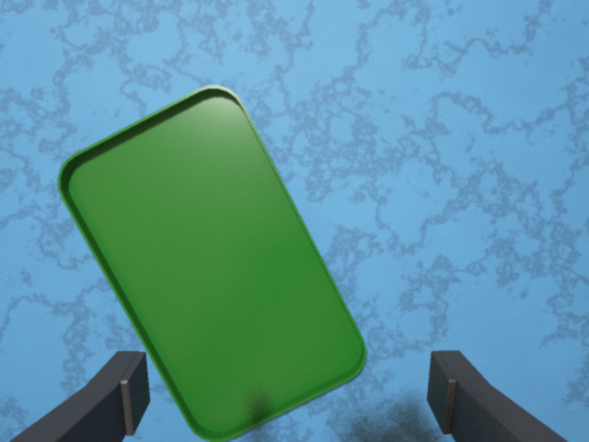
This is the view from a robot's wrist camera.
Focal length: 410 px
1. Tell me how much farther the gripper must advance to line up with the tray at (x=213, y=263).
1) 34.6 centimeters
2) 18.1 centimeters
2
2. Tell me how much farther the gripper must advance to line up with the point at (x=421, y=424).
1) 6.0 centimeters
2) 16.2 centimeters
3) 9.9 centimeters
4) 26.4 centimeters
2
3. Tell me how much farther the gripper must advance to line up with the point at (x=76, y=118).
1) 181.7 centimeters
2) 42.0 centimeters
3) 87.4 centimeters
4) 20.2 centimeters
4
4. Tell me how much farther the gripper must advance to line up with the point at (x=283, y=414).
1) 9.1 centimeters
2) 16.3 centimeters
2
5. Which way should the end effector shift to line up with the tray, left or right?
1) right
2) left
2
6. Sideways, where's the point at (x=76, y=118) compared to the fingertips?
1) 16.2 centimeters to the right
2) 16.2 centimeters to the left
2
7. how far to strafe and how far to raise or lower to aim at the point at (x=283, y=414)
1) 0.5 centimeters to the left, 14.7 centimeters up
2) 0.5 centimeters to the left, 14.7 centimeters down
2
